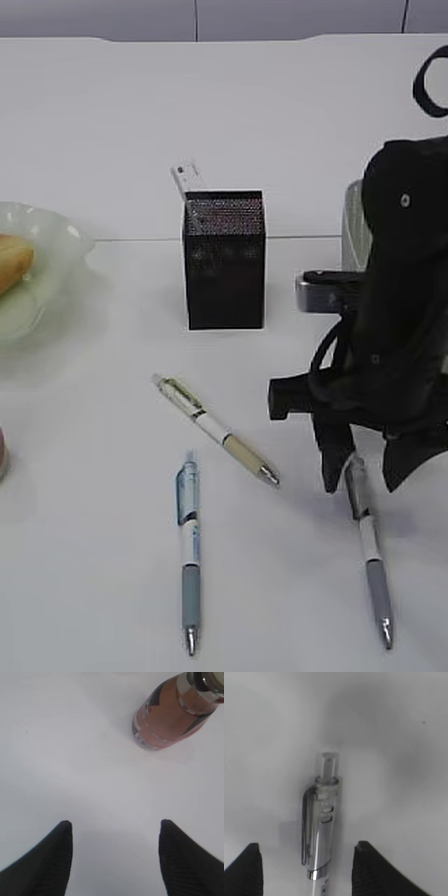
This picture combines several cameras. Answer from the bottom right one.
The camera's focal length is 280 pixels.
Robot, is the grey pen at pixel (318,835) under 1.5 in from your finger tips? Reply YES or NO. YES.
